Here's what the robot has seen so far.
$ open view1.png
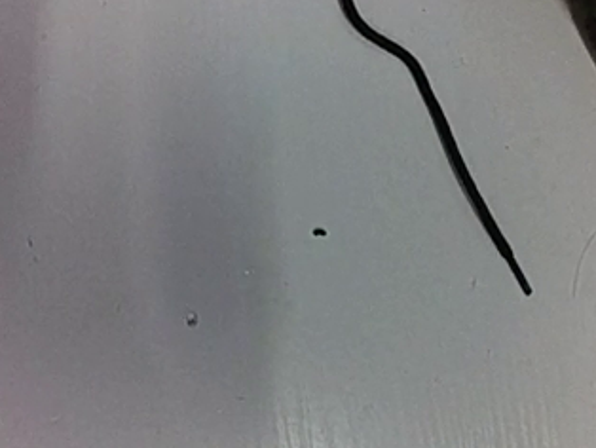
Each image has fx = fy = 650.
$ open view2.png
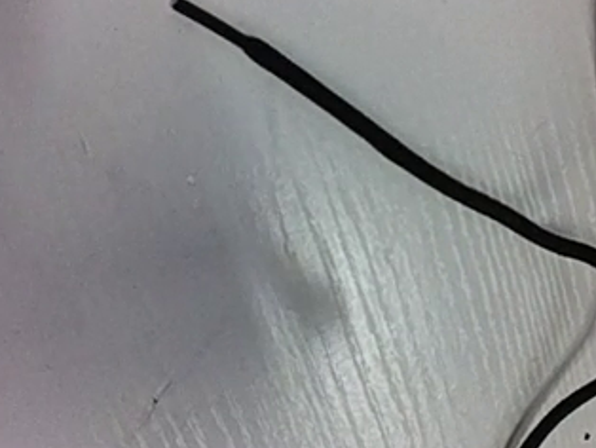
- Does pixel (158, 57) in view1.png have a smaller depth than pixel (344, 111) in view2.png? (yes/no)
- No
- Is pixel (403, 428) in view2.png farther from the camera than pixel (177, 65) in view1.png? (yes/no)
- No
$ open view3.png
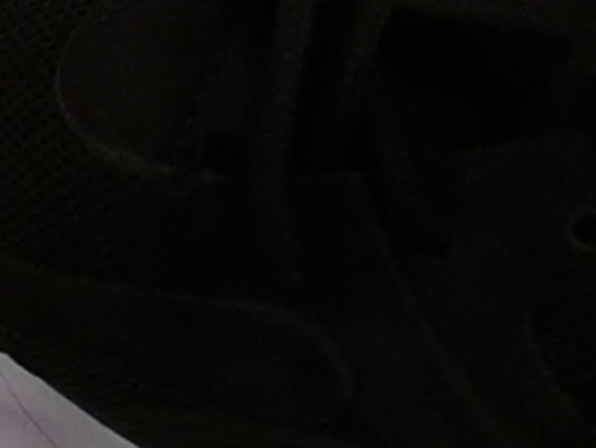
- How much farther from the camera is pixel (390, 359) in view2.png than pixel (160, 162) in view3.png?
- 78 mm
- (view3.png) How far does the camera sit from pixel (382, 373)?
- 70 mm
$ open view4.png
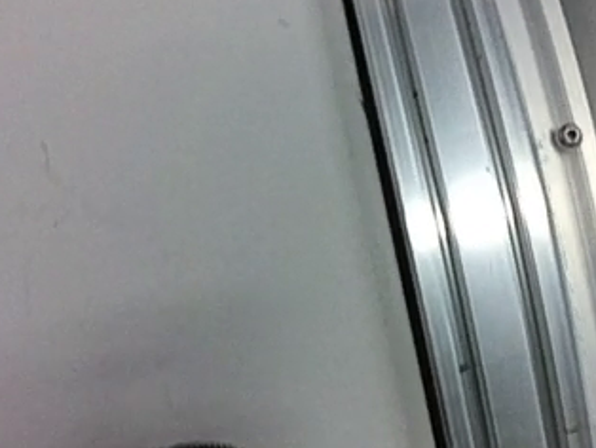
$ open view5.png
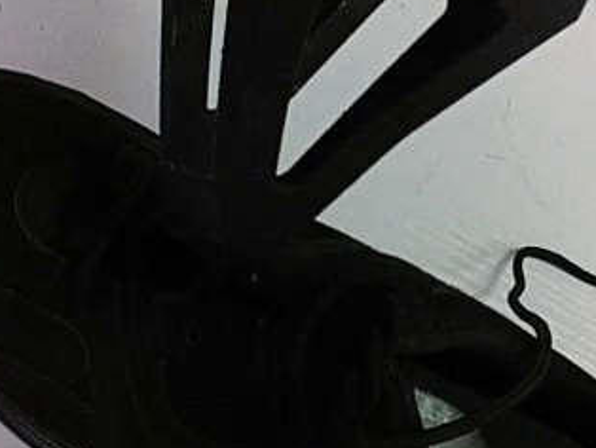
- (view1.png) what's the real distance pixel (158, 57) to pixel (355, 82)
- 78 mm
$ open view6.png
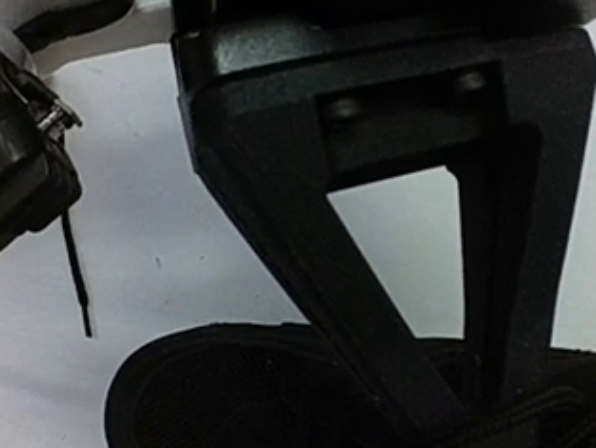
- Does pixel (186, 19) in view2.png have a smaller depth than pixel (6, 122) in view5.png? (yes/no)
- Yes
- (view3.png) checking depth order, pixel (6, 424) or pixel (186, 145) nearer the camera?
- Pixel (186, 145)
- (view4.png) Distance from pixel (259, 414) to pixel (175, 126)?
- 130 mm
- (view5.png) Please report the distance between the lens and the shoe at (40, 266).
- 162 mm
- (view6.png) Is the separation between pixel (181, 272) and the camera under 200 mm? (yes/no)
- No
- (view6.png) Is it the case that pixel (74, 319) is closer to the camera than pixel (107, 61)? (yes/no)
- Yes
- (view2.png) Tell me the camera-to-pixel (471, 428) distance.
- 160 mm
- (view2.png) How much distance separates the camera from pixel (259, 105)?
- 135 mm
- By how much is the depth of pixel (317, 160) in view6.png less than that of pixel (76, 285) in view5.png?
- 68 mm
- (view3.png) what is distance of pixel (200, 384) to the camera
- 81 mm
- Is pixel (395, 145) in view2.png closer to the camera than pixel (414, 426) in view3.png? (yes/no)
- No
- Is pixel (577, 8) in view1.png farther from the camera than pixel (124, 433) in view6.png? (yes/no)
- Yes
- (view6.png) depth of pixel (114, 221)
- 323 mm
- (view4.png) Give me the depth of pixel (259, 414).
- 269 mm
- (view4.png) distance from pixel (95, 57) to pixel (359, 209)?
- 142 mm
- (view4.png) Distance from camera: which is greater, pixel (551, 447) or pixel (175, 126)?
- Pixel (175, 126)
